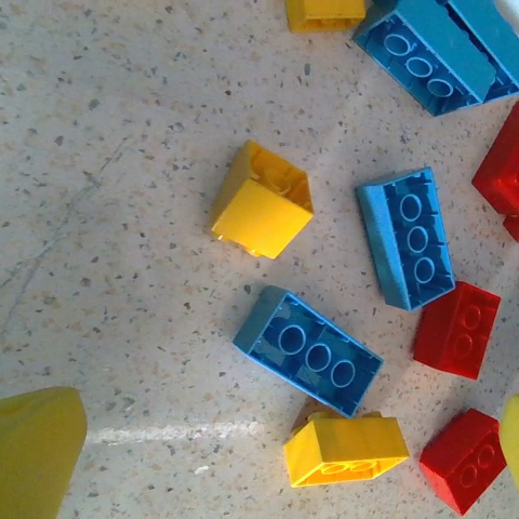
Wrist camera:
how much do i slide the jaws over and up or down so they're lined up on the yellow lego at (262,205)
Use a full sentence.
Along its own axes, the gripper should go toward the yellow lego at (262,205) by 0.012 m left and 0.017 m up.
how much do i slide the jaws over and up or down so they're lined up on the yellow brick at (308,15)
Use a full sentence.
Along its own axes, the gripper should go toward the yellow brick at (308,15) by 0.006 m right and 0.084 m up.
Approach-axis distance from fingertips to the blue brick at (287,335), please. Use a full sentence.
Along the tool axis, the blue brick at (287,335) sits beyond the tool tip by 0.082 m.
Side offset from my fingertips to the blue brick at (287,335)? Use a full sentence.
Taken left-right from the claw, the blue brick at (287,335) is located 0.002 m left.
What distance is the yellow lego at (262,205) from the camera at? Use a full sentence.
Relative to the camera, the yellow lego at (262,205) sits at a depth of 0.162 m.
In this picture, how far from the camera is the yellow brick at (308,15)? Use a full sentence.
The camera is separated from the yellow brick at (308,15) by 0.176 m.
